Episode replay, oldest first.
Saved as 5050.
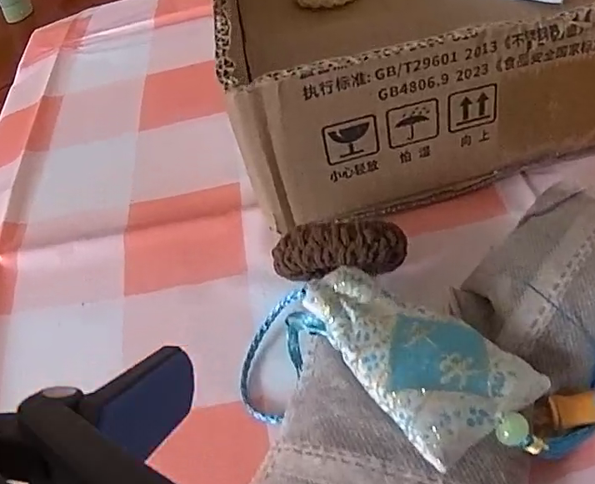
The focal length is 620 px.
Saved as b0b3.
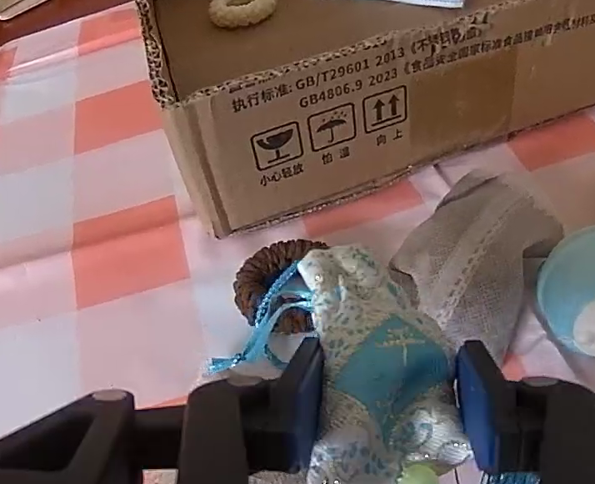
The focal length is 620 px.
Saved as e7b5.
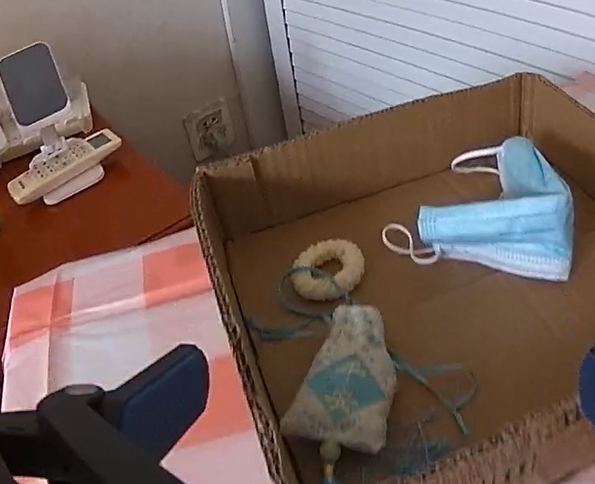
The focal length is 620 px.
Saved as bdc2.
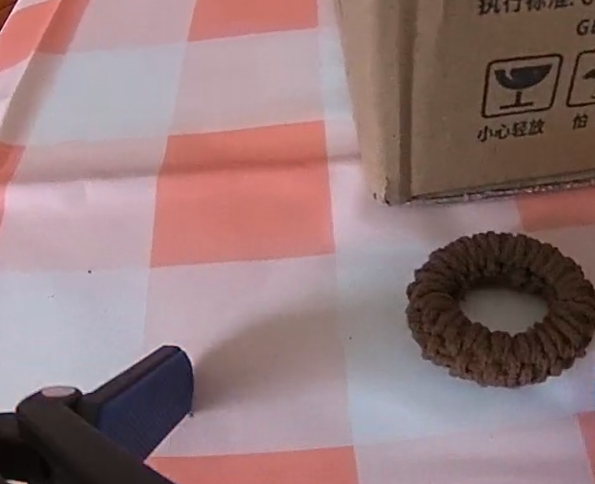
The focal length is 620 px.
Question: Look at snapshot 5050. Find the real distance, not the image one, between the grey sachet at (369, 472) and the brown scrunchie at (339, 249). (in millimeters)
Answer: 76

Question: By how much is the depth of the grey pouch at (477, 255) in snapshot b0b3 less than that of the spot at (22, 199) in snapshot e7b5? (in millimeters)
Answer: 387

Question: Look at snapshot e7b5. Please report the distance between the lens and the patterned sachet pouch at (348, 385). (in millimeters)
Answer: 288

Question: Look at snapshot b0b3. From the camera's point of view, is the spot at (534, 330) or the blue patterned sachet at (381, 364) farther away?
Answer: spot at (534, 330)

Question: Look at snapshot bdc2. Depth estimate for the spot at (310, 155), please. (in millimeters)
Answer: 200

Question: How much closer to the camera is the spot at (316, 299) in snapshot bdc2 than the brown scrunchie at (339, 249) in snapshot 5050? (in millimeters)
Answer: 42

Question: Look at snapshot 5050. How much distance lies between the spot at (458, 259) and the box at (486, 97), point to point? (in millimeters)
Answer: 64

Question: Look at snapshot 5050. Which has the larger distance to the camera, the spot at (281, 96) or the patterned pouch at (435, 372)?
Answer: spot at (281, 96)

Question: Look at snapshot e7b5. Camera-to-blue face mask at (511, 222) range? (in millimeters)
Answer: 321

